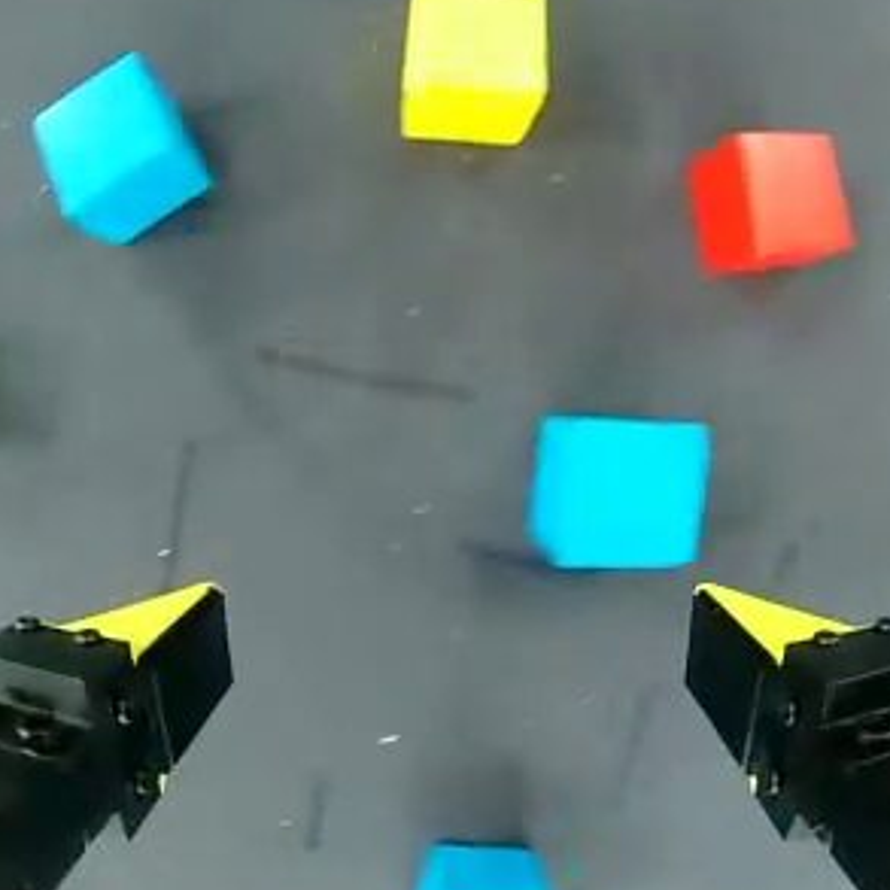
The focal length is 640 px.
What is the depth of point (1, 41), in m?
0.143
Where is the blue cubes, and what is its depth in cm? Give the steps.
Pixel: (615, 493)
Endpoints: (615, 569), (623, 417)
Size in the image = √((623 - 615)² + (569 - 417)²) = 152 px
Real size ≈ 3.2 cm
Distance from the camera = focal length · real size / size in the image = 640 · 3.2 / 152 = 13.5 cm
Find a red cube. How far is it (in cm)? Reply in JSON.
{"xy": [766, 201], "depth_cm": 13.6}
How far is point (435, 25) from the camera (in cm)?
12.8
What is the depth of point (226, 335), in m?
0.149
